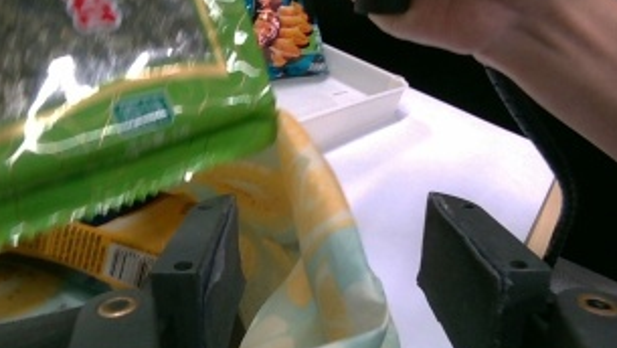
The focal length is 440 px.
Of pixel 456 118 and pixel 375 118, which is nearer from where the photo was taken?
pixel 375 118

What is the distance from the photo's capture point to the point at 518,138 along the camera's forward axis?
1.896 ft

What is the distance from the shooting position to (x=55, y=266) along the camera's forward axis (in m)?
0.207

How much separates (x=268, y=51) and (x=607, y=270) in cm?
142.9

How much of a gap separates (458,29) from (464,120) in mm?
405

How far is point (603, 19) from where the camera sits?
20.2 centimetres

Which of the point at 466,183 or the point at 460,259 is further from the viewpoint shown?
the point at 466,183

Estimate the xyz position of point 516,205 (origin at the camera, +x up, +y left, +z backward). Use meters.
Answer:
(-0.030, -0.196, -0.421)

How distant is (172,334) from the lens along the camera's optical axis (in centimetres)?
7.0

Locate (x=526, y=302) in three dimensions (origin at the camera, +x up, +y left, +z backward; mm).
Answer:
(-21, -36, -72)

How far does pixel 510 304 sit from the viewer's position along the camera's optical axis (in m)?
0.072

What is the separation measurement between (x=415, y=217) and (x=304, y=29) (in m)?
0.274

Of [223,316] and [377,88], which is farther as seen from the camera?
[377,88]

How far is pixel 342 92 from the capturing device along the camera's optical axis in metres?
0.558

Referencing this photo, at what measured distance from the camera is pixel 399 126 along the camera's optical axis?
51.4 cm

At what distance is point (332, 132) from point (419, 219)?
121 millimetres

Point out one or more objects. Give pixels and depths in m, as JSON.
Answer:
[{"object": "yellow packet", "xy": [87, 245], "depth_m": 0.191}]

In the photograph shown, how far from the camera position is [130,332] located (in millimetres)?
59
